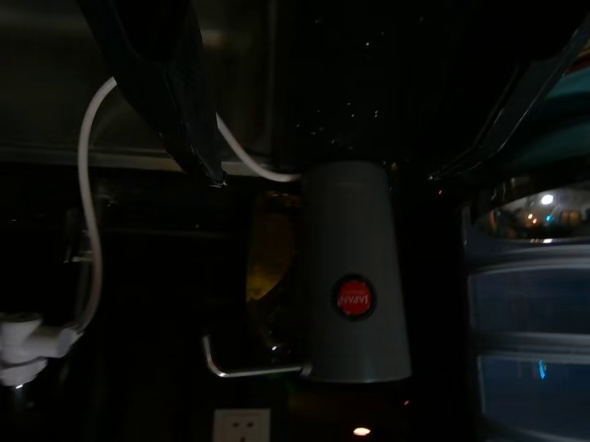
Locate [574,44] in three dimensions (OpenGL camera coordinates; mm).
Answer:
(46, 28, -62)

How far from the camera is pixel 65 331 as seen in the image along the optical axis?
1.096 ft

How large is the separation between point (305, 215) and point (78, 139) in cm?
25.9

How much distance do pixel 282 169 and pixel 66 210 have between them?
0.275m

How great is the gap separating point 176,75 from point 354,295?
0.332 m

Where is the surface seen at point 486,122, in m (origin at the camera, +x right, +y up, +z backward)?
(0.039, 0.019, -0.076)

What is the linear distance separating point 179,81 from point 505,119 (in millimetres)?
64

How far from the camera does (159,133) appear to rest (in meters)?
0.082

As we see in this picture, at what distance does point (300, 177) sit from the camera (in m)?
0.460

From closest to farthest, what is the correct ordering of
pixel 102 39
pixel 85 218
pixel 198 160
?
pixel 102 39
pixel 198 160
pixel 85 218

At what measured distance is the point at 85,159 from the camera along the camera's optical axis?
400 millimetres

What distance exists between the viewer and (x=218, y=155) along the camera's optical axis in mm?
100

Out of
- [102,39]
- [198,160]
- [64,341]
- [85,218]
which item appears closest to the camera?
[102,39]

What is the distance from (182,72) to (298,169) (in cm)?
39.8

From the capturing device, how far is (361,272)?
38.4 centimetres

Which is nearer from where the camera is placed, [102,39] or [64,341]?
[102,39]

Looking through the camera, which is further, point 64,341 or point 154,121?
point 64,341

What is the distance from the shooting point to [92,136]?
1.374 ft

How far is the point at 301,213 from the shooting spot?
0.448 m

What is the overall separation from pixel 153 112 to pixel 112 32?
0.65 inches

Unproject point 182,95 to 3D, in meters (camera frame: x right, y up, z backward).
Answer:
(-0.022, 0.024, -0.074)

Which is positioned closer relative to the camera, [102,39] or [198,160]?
[102,39]

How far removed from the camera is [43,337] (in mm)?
315
